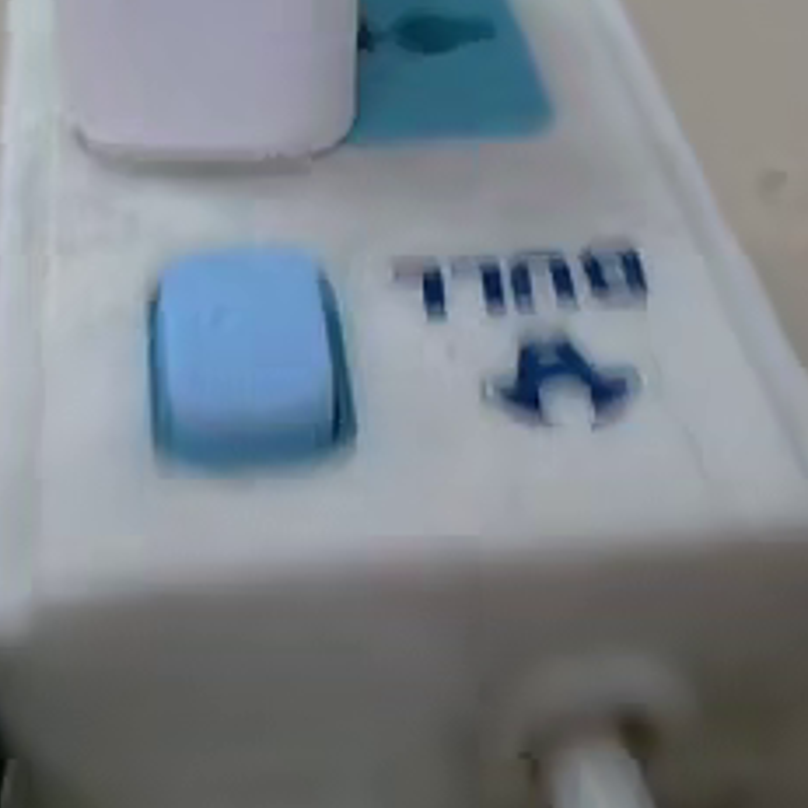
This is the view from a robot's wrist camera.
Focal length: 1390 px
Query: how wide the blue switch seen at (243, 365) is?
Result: About 1.3 cm across.
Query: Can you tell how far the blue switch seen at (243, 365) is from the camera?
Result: The camera is 8.8 cm from the blue switch seen at (243, 365).
